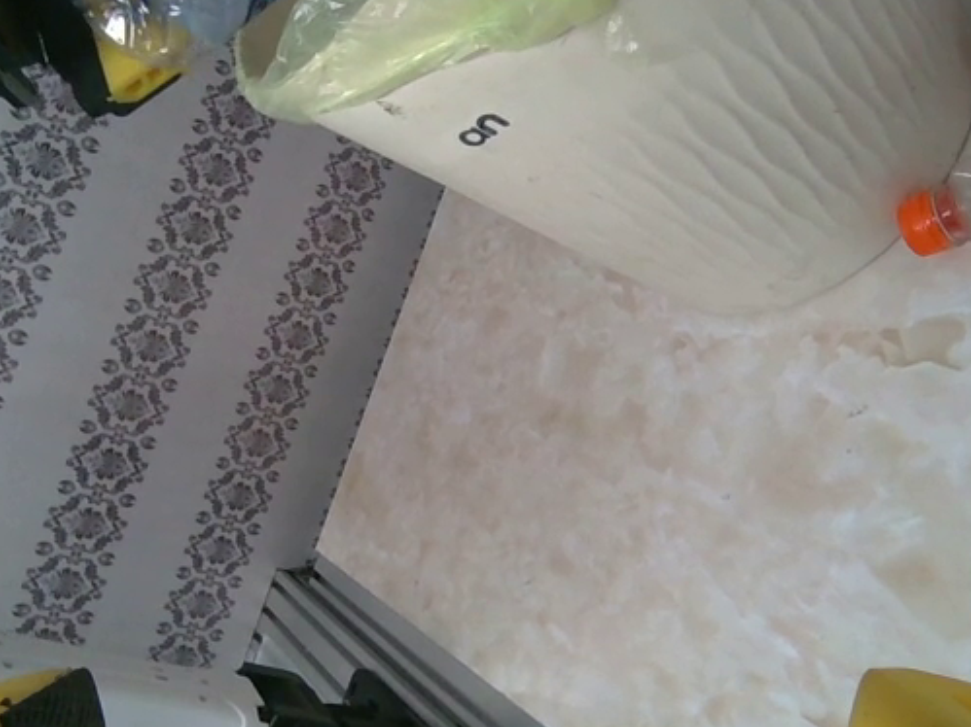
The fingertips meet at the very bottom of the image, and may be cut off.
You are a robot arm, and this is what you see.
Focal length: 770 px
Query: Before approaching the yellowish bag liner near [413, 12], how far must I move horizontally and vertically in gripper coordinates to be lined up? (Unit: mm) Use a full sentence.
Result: It's 19 millimeters to the left and 84 millimeters up in the gripper's frame.
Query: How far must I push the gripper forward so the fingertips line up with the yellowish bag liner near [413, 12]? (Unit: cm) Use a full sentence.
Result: Measured along the approach axis, the fingertips are short of the yellowish bag liner near [413, 12] by 21.2 centimeters.
